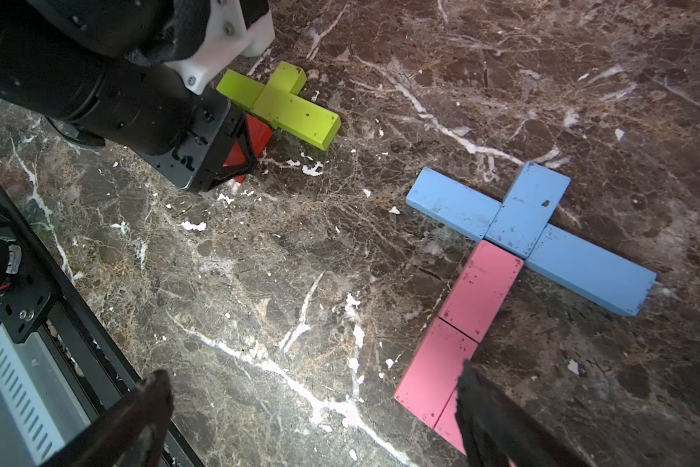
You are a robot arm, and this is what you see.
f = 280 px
What's your best estimate of how long the pink block at x=471, y=306 is? I need it in cm. Digits only.
Answer: 5.9
Which is nearer to the camera, would you say: the red block at x=261, y=132 or the pink block at x=471, y=306?
Answer: pink block
